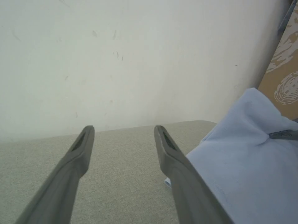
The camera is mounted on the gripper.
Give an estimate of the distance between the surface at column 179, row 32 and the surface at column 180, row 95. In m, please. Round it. 0.27
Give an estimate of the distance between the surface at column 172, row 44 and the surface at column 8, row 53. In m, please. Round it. 0.52
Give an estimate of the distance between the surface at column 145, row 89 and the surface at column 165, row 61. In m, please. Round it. 0.13
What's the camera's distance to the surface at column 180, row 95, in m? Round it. 0.73
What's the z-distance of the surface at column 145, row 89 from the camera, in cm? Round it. 61
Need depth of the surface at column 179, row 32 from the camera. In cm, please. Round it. 57
